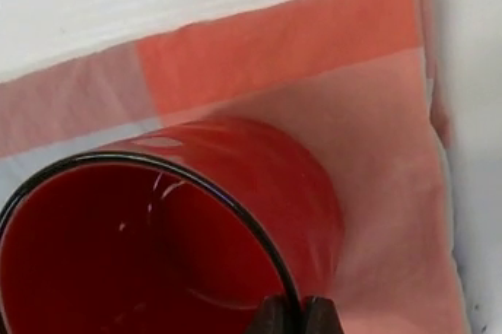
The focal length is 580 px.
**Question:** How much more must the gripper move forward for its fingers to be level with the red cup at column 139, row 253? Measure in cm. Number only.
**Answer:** 4.7

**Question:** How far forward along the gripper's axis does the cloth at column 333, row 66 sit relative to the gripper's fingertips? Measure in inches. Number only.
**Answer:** 3.5

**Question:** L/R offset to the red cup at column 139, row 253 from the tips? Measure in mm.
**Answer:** 61 to the left

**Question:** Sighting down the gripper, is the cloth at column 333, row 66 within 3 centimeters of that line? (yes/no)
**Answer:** yes

